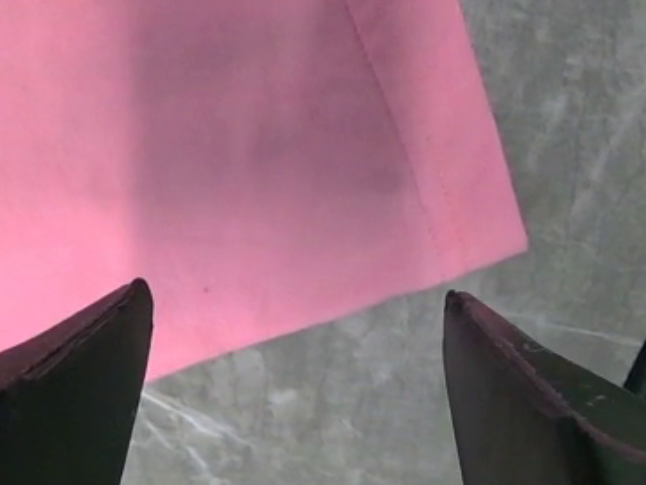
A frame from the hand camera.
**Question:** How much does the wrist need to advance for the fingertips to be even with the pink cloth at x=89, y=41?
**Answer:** Roughly 5 cm

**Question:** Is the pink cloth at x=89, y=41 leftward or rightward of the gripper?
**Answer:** Left

